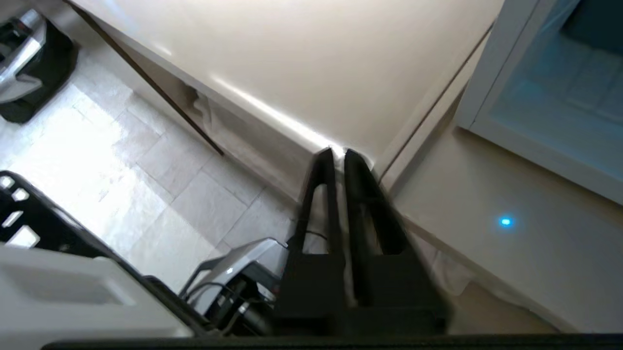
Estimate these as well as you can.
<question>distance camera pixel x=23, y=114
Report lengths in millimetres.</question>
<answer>1794</answer>
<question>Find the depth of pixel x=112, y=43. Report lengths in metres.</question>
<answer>0.809</answer>
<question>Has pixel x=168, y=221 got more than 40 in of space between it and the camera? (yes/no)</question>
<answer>Yes.</answer>
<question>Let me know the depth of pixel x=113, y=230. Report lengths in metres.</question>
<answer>1.537</answer>
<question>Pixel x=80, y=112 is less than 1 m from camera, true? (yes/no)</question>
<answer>No.</answer>
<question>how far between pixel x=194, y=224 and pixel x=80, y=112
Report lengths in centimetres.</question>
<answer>113.4</answer>
